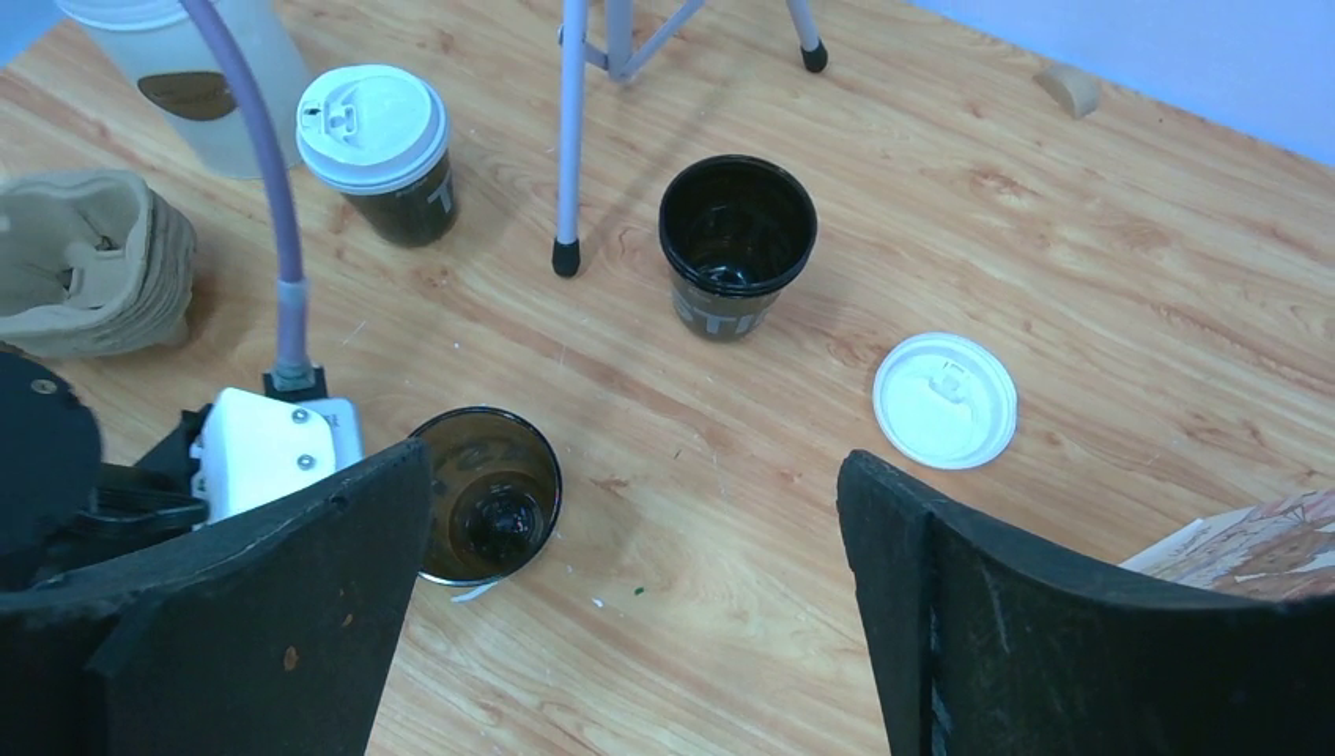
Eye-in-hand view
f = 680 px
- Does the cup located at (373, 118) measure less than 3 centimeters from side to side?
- no
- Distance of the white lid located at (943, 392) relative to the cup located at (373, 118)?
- 40.0 centimeters
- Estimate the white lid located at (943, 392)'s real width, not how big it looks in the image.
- 9.2 centimeters
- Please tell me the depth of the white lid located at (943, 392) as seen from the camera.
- 45.1 centimeters
